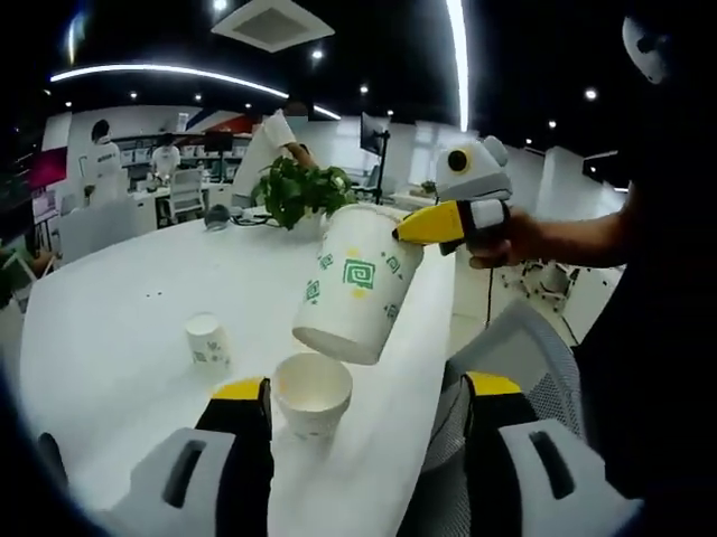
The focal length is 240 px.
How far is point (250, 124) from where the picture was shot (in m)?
4.892

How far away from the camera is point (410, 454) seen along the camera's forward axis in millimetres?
212

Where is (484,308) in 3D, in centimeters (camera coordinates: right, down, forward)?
(124.3, 42.1, 219.0)

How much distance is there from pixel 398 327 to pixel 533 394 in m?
0.296

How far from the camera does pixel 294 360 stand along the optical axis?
0.211 metres

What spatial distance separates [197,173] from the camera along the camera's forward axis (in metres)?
2.292

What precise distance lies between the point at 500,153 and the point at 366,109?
19.867 feet

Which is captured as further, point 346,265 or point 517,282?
point 517,282

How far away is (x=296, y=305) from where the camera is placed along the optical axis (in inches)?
18.82

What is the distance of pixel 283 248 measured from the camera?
76.9 cm

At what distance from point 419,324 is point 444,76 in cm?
419.0

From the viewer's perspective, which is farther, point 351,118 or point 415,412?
point 351,118

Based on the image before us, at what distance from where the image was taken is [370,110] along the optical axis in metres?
4.975

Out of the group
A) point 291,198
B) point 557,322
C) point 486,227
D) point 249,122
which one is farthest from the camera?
point 249,122

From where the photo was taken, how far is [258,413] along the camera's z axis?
0.240 feet

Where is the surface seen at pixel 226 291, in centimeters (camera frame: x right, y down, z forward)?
(-31.1, 5.5, 47.4)

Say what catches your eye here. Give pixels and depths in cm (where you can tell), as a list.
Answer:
- grey chair (504, 358): 28.5 cm
- potted plant (297, 190): 72.1 cm
- white table (112, 313)
- small patterned cup (207, 339): 23.9 cm
- plain white cup (312, 394): 18.4 cm

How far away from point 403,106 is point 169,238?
5.473m
